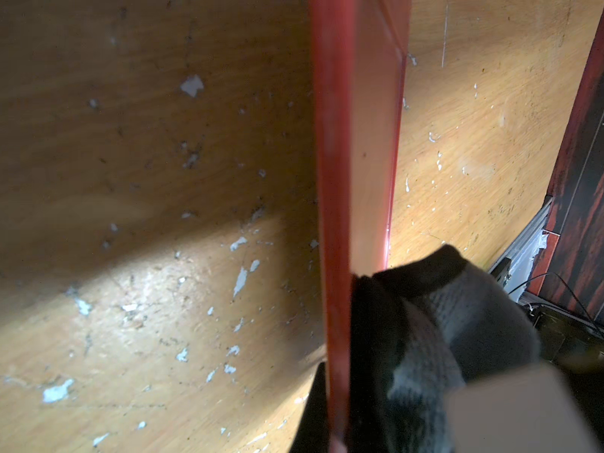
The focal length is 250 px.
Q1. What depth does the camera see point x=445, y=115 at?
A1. 18.5 centimeters

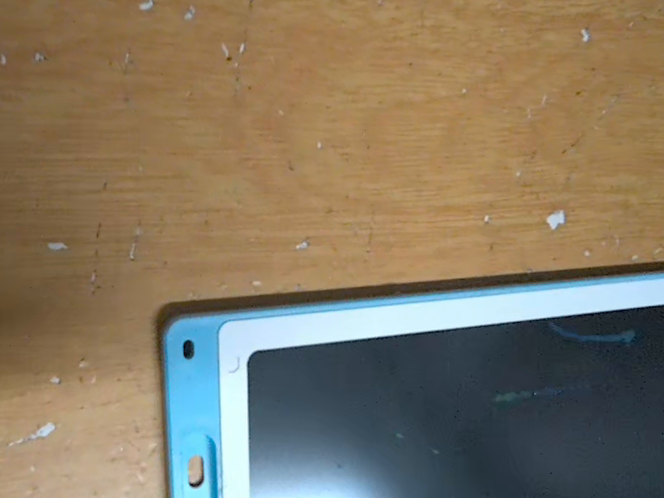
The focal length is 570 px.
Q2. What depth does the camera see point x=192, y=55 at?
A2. 15.7 centimeters

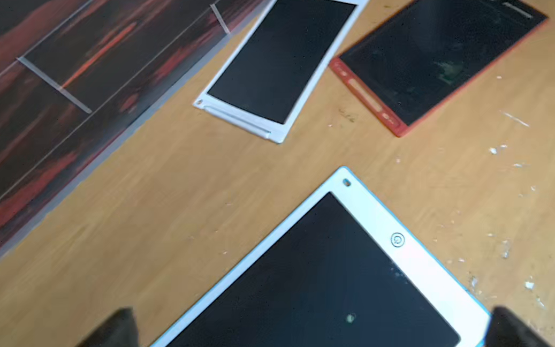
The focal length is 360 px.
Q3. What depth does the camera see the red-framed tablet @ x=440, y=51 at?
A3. 39.7 centimeters

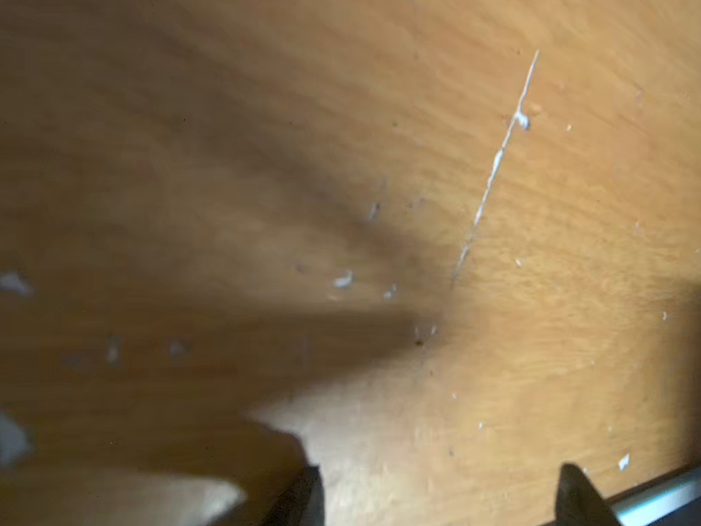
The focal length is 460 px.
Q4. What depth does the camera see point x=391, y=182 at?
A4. 10.0 centimeters

